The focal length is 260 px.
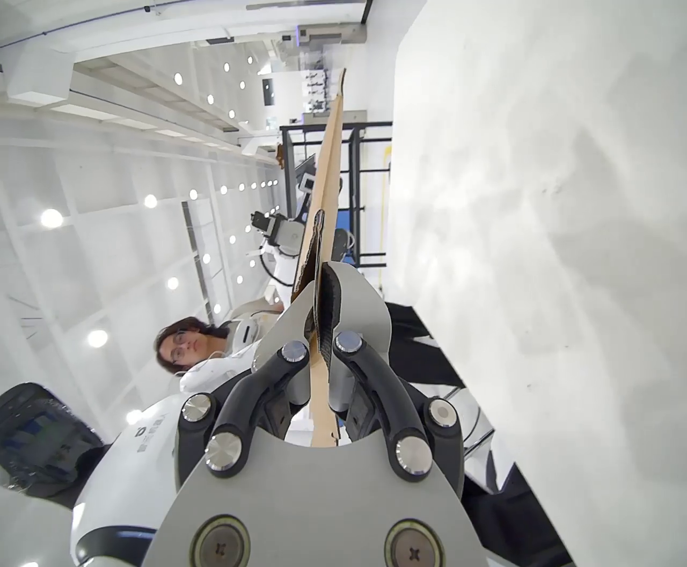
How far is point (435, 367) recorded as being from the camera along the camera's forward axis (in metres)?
1.04

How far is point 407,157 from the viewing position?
2.034 feet

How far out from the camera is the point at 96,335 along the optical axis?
10.110 ft

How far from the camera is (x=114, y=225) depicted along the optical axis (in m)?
3.39

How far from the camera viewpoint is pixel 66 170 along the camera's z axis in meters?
2.82

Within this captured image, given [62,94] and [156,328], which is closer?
[62,94]

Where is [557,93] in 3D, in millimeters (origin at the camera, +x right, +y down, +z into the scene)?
(191, -152, 195)

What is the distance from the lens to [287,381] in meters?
0.08

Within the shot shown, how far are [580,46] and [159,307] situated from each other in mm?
4916

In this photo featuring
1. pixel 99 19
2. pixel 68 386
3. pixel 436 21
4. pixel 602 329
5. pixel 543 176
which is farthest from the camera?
pixel 68 386

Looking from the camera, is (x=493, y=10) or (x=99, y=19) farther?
(x=99, y=19)

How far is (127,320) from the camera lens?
11.507 feet

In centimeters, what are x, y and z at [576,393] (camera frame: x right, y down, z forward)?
(20.1, 9.8, 19.1)

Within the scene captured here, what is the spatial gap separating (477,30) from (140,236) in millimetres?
4649

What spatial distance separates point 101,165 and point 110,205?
529 millimetres

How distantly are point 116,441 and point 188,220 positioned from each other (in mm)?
5073

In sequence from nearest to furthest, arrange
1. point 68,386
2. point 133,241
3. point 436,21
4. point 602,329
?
point 602,329
point 436,21
point 68,386
point 133,241

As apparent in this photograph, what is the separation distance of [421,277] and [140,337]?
4.40 m

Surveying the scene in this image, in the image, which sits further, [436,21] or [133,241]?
[133,241]

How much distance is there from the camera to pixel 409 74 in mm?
538

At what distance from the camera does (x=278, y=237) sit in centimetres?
37.9

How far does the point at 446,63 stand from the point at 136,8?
12.218 feet

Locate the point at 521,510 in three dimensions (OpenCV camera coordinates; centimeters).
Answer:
(43.7, 54.4, 52.1)
